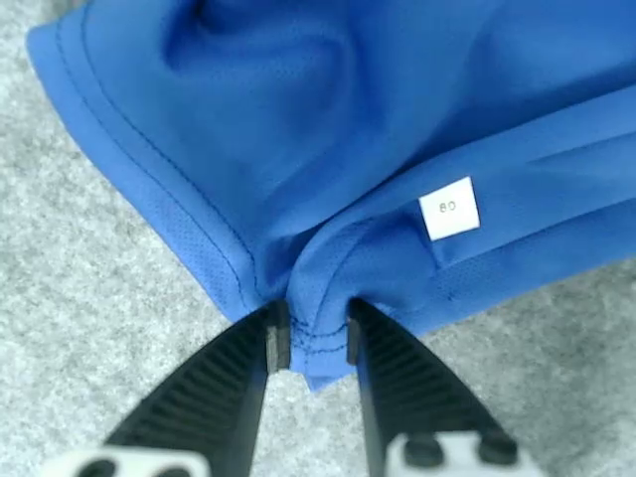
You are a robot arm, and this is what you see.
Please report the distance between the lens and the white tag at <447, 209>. 128 millimetres or so.
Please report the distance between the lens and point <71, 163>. 128 millimetres or so.
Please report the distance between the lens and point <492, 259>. 135 millimetres or so.
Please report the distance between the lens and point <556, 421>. 179 millimetres or so.
